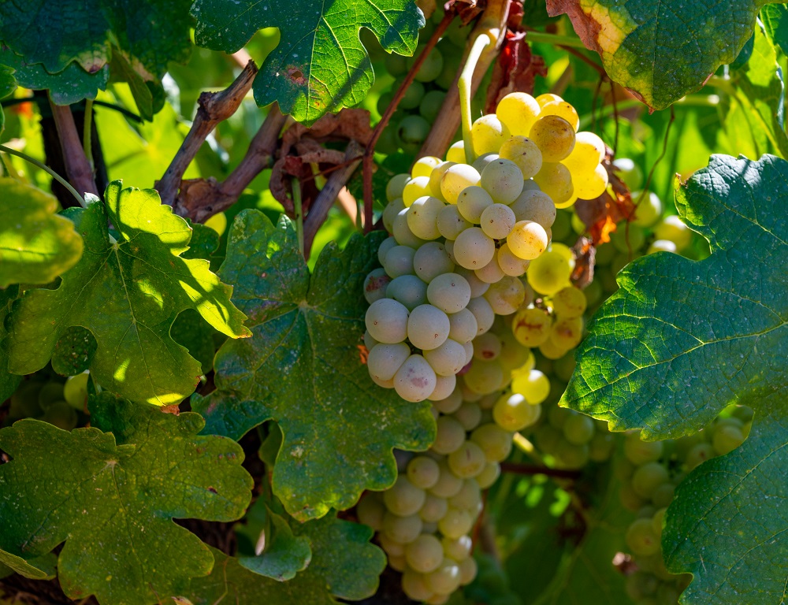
Q1. Edge to edge, how wide is the reddish vine stem @ <391, 113>?
A1. 0.3 centimetres.

Q2. how wide the green grape @ <514, 413> is?
A2. 1.7 centimetres.

